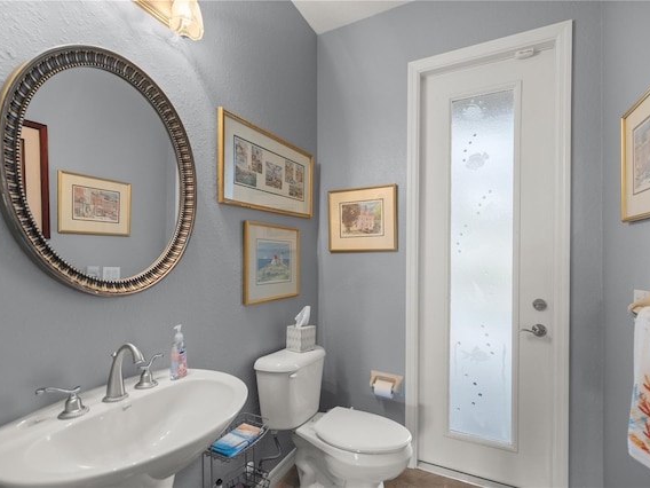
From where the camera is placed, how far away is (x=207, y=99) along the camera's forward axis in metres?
1.58

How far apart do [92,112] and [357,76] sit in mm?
1597

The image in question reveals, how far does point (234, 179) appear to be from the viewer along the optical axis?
1697 mm

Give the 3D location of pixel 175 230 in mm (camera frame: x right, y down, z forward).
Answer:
(-579, -51, 1415)

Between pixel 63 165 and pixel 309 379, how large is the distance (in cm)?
139

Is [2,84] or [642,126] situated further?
[642,126]

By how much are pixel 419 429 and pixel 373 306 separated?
0.75 meters

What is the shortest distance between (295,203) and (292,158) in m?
0.26

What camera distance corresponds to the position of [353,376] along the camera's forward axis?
7.41 ft

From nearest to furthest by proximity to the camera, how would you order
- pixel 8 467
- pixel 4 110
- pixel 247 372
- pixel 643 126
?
pixel 8 467 < pixel 4 110 < pixel 643 126 < pixel 247 372

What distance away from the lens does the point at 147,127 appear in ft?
4.37

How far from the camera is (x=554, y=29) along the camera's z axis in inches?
69.7

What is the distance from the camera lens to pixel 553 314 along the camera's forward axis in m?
1.79

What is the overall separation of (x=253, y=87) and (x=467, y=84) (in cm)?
119

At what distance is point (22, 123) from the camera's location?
997 millimetres

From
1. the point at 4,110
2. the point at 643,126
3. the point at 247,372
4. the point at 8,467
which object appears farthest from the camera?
the point at 247,372

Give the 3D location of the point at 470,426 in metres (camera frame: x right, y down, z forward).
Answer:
(0.81, 1.01, 1.98)

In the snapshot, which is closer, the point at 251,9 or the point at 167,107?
the point at 167,107

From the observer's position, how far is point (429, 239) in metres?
2.10

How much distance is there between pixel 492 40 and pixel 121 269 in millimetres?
2091

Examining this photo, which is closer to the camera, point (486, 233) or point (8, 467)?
point (8, 467)

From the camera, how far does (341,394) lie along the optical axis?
7.52ft

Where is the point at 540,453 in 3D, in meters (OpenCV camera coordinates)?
(1.10, 1.06, 1.81)
